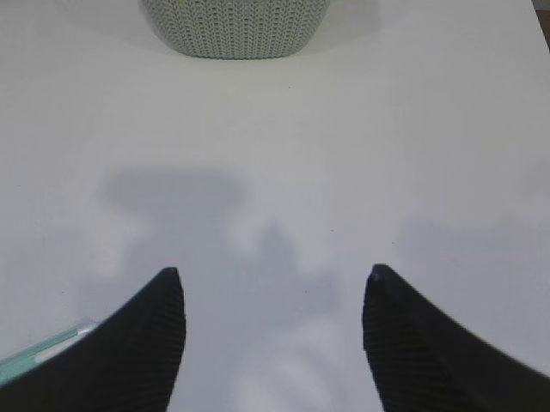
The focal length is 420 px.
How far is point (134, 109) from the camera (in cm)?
32.4
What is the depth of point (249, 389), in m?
0.25
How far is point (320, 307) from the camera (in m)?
0.27
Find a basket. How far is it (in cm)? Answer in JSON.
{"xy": [216, 29], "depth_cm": 30.5}
